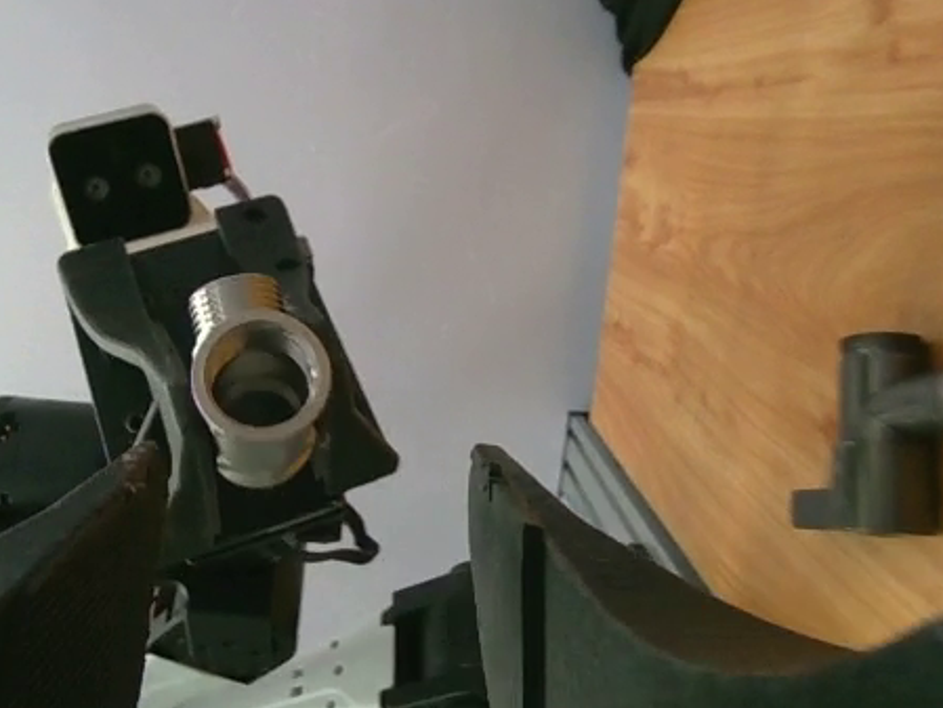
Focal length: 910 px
**What distance lies between the silver threaded pipe fitting at pixel [263, 379] and the tips of the gripper (centimetres)? No need to be exact. Digits only.**
3

